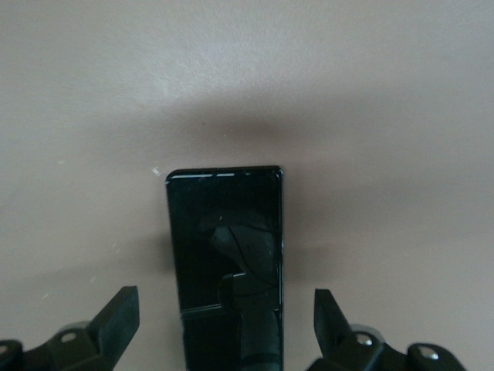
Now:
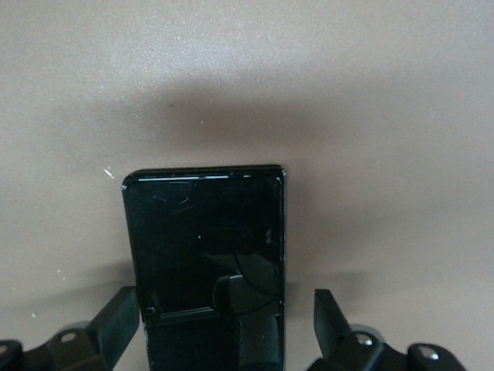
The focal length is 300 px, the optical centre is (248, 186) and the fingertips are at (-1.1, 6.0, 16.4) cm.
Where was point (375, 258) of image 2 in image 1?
[349, 235]
